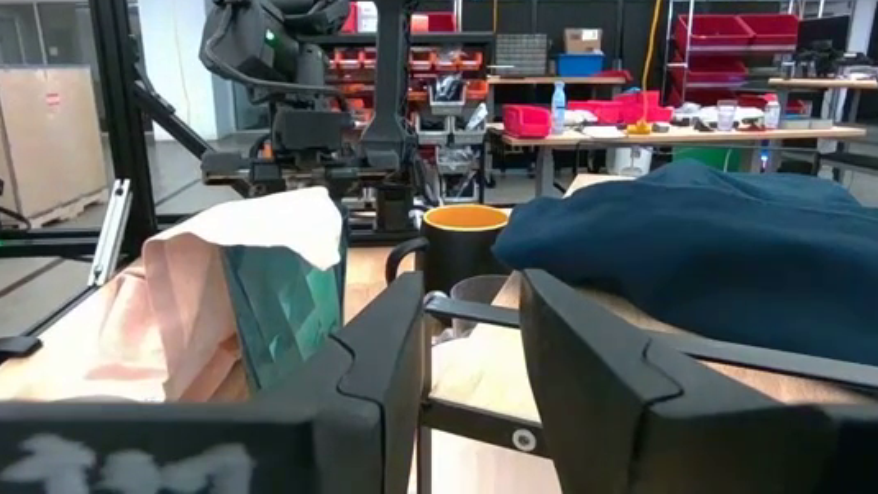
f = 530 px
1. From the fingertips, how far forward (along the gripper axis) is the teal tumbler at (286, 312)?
roughly 19.9 cm
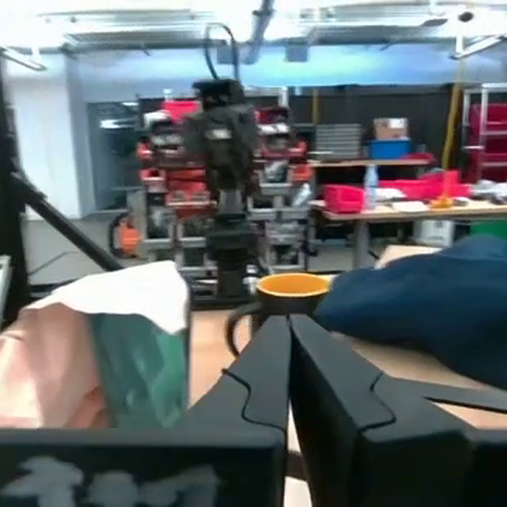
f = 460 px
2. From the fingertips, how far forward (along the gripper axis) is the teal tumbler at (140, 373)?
roughly 19.6 cm
